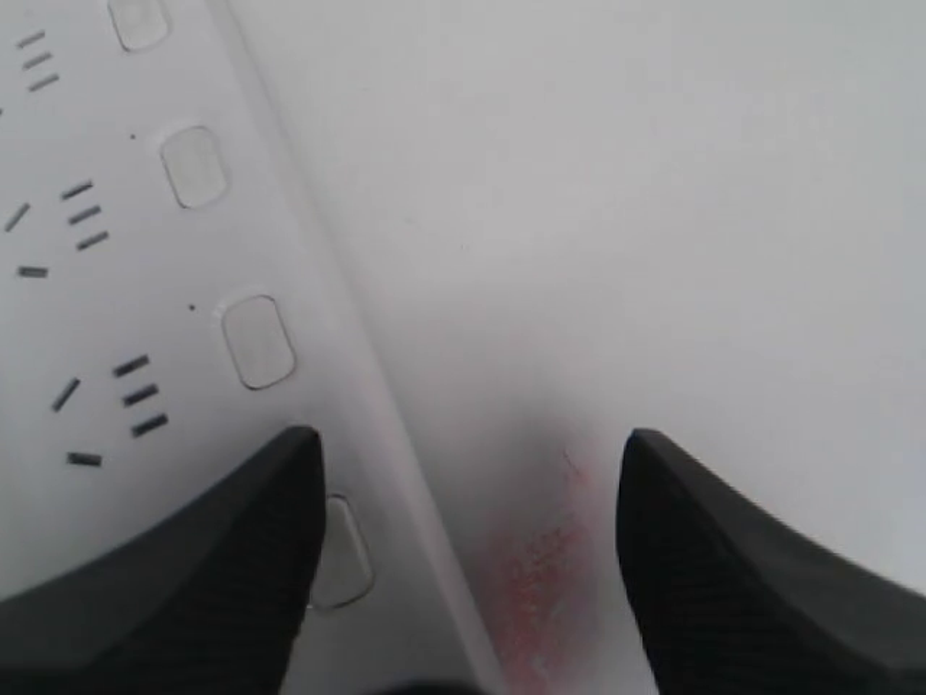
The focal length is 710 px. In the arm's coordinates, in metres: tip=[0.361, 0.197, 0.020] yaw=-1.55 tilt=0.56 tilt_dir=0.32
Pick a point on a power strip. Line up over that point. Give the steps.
Power strip: pixel (178, 319)
Spot straight below the gripper: (492, 503)
Offset right in the image ≈ -0.060 m
Offset up in the image ≈ 0.035 m
Image right, in the arm's axes = (cos(yaw), sin(yaw)) = (cos(-1.55), sin(-1.55)) = (0.021, -1.000)
Image up, in the arm's axes = (-sin(yaw), cos(yaw)) = (1.000, 0.021)
Move = offset right · image right + offset up · image up = -0.060 · (0.021, -1.000) + 0.035 · (1.000, 0.021) = (0.034, 0.061) m
New position = tip + move = (0.361, 0.197) + (0.034, 0.061) = (0.395, 0.258) m
Length of the move = √(0.034² + 0.061²) = 0.070 m
Lined up already (within 0.02 m)? 0.070 ≥ 0.02, so no
